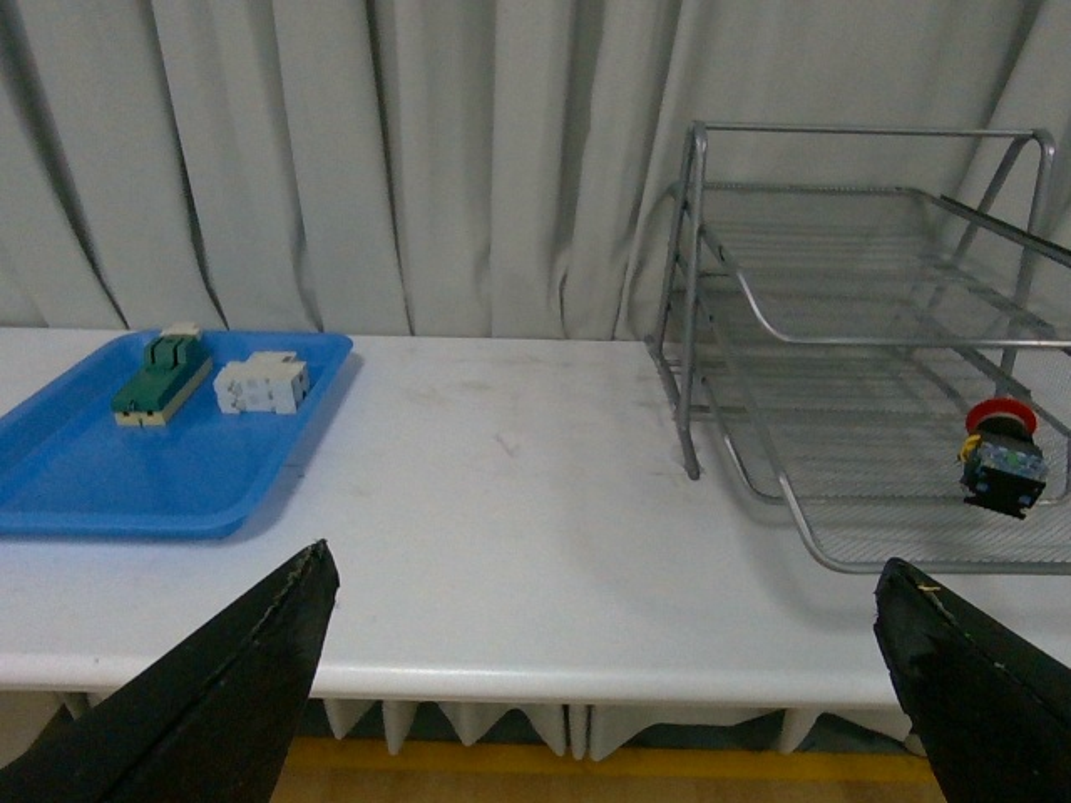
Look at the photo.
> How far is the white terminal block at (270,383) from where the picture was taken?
61.9 centimeters
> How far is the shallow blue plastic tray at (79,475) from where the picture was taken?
54.9 centimeters
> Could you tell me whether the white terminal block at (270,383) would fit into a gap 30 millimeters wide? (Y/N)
N
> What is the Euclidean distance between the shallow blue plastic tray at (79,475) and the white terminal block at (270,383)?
16.9 centimeters
